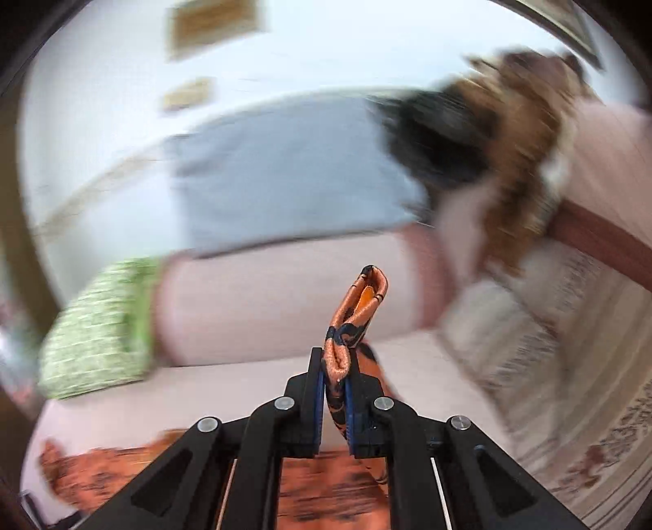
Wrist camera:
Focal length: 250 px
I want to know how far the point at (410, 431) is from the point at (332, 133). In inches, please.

23.8

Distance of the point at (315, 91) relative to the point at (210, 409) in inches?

29.8

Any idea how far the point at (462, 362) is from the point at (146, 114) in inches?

42.8

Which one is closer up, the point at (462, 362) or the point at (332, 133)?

point at (462, 362)

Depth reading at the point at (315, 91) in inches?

19.0

